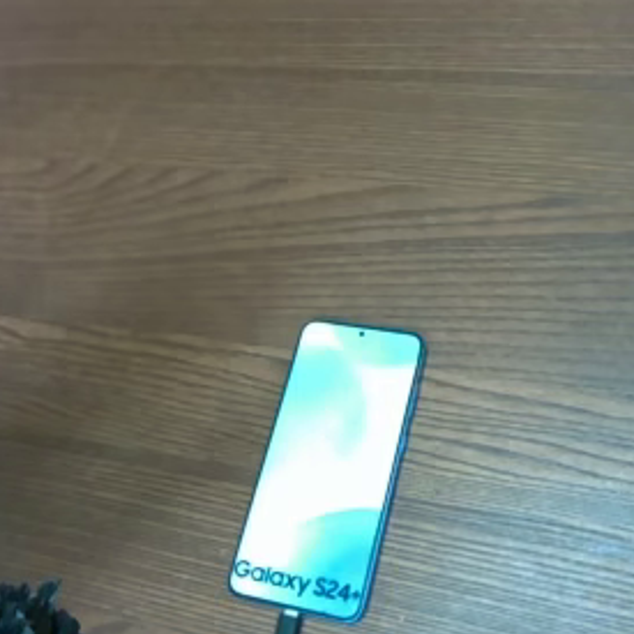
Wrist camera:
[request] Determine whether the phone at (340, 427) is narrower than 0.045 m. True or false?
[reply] False
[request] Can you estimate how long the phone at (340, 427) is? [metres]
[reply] Approx. 0.156 m
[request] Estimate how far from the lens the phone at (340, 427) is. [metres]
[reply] Approx. 0.410 m
